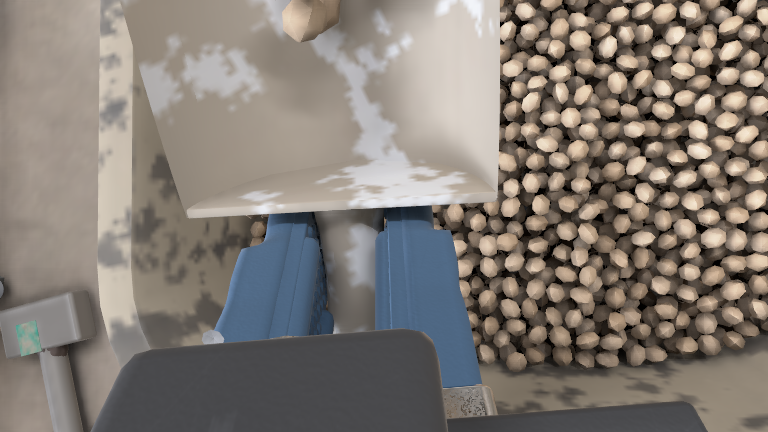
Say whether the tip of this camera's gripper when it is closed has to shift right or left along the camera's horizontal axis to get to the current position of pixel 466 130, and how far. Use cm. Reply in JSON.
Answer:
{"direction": "right", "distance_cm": 2.6}

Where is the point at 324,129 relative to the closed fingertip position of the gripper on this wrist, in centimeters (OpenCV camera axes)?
(-0.8, -2.3, -0.9)

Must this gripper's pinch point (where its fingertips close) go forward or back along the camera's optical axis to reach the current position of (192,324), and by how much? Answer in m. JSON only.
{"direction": "forward", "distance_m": 0.111}

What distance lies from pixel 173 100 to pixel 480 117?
0.068m

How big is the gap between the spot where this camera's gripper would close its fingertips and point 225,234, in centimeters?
16.7

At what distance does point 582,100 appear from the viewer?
276mm

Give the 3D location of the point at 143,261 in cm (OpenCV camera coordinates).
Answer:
(-10.7, 2.0, 25.4)

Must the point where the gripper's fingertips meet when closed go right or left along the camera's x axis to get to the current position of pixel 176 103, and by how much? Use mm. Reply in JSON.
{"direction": "left", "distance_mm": 39}

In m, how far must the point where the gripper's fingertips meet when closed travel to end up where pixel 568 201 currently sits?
0.147

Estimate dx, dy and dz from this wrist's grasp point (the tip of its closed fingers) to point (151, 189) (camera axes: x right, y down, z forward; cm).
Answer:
(-9.8, -1.3, 10.1)

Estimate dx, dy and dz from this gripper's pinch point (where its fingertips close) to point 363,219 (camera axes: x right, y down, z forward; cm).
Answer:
(0.3, 0.0, -2.5)

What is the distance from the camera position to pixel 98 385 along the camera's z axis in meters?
0.374

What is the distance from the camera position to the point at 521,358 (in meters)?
0.275

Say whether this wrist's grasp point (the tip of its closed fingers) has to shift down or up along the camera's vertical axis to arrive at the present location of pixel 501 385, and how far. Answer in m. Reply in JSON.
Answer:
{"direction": "down", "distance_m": 0.078}

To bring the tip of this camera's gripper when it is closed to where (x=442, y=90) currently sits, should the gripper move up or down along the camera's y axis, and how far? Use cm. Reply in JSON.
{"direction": "up", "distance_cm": 3.0}

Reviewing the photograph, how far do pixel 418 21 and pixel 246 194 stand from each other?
5.7 cm

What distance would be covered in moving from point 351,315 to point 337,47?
67mm

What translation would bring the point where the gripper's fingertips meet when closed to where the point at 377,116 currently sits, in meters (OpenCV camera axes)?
(0.006, -0.026, -0.012)

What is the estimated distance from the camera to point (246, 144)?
14.4cm

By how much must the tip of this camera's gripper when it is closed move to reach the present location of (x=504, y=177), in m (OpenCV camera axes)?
(0.068, -0.020, 0.129)
